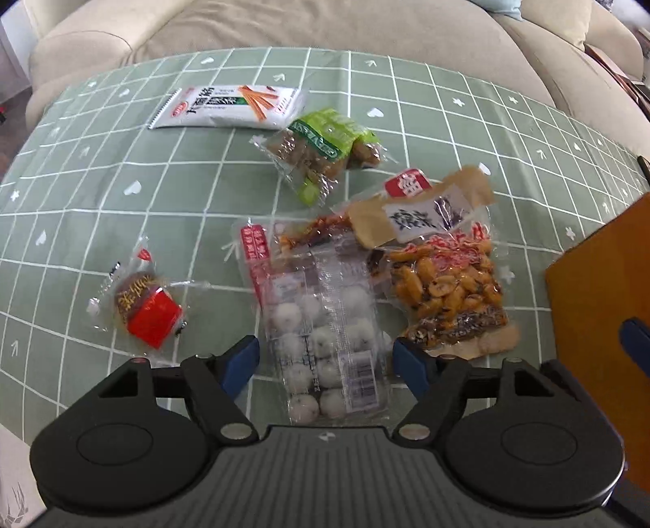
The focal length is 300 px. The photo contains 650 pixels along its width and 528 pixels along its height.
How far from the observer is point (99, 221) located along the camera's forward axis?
0.183 meters

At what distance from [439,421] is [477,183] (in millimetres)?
159

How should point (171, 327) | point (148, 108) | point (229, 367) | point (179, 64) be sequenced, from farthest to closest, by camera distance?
point (179, 64) → point (148, 108) → point (171, 327) → point (229, 367)

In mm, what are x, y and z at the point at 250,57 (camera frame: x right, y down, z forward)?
(-86, -241, 271)

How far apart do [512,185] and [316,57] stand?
0.800 feet

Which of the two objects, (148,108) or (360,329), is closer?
(360,329)

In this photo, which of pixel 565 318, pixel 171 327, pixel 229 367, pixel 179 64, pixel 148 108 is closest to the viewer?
pixel 229 367

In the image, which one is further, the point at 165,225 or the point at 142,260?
the point at 165,225

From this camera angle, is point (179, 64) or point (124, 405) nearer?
point (124, 405)

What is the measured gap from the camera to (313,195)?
0.174 m

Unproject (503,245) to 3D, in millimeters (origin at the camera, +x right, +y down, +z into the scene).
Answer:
(132, -19, 196)

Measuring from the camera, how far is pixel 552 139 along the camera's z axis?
0.860ft

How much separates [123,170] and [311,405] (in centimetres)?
23.1

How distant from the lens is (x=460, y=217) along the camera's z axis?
16.8cm

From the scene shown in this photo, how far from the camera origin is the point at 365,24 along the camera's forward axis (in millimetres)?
328

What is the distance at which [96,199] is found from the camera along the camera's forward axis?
0.623 feet

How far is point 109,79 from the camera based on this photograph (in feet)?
0.864

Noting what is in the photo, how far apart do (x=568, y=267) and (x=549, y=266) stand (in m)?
0.021

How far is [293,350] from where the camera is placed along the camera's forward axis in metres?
0.143

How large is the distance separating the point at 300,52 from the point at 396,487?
375 mm

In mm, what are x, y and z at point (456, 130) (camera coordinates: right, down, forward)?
(121, -131, 241)

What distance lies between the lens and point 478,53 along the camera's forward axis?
33.4 cm

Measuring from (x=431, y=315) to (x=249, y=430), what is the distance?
120 mm
